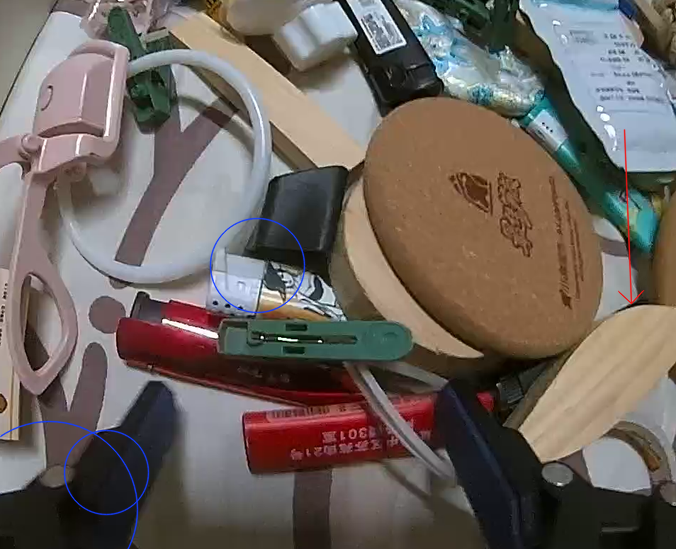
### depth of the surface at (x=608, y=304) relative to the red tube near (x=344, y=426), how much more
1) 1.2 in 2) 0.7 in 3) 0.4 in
1) 1.2 in

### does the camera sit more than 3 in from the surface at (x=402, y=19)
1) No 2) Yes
2) Yes

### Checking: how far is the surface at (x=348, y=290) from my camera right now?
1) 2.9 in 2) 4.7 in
2) 4.7 in

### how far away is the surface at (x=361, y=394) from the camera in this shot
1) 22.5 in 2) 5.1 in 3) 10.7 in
2) 5.1 in

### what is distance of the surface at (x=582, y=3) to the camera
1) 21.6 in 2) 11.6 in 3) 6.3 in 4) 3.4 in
3) 6.3 in

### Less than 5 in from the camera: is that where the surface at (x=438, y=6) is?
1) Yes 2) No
2) No

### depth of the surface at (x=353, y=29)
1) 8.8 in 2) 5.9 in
2) 5.9 in

